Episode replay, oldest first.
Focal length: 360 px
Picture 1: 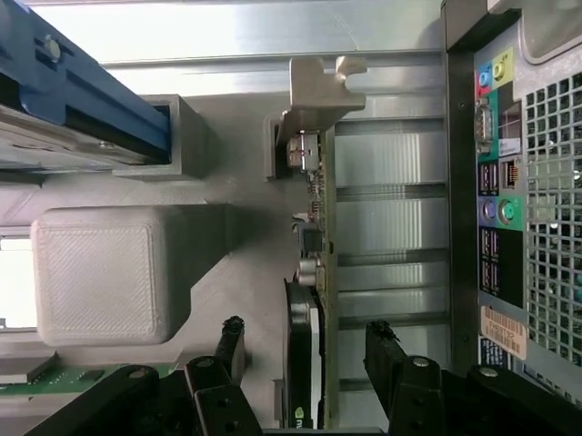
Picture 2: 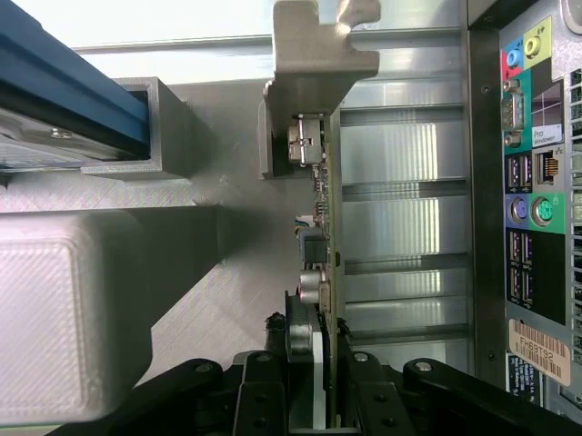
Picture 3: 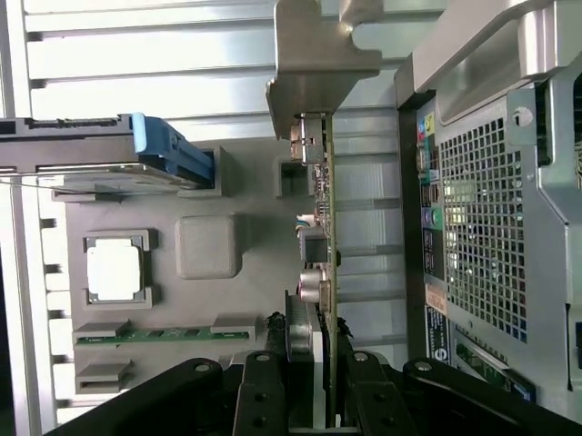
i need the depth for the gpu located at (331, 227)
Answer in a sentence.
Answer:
In camera coordinates, the gpu located at (331, 227) has a depth of 119 mm.
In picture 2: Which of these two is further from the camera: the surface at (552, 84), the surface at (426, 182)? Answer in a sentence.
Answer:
Of the surface at (552, 84) and the surface at (426, 182), the one farther from the camera is the surface at (426, 182).
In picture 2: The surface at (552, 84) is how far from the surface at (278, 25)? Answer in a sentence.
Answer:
The segment joining the surface at (278, 25) and the surface at (552, 84) has a length of 121 mm.
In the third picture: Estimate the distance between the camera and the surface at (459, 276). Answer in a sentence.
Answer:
The surface at (459, 276) has a depth from the camera of 233 mm.
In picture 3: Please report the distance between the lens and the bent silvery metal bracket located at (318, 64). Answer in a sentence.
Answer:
The camera depth at the bent silvery metal bracket located at (318, 64) is 89 mm.
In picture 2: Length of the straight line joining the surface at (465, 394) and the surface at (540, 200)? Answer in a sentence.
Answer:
Measured in 3D, the distance from the surface at (465, 394) to the surface at (540, 200) is 103 mm.
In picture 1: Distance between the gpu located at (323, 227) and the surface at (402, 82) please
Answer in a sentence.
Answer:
The straight-line distance between the gpu located at (323, 227) and the surface at (402, 82) is 128 mm.
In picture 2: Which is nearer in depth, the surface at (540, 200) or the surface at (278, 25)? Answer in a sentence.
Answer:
For the surface at (540, 200) versus the surface at (278, 25), closer to the camera is the surface at (278, 25).
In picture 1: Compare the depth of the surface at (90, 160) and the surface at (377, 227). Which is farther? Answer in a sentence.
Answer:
Seen from the camera, of the surface at (90, 160) and the surface at (377, 227) the further one is the surface at (377, 227).
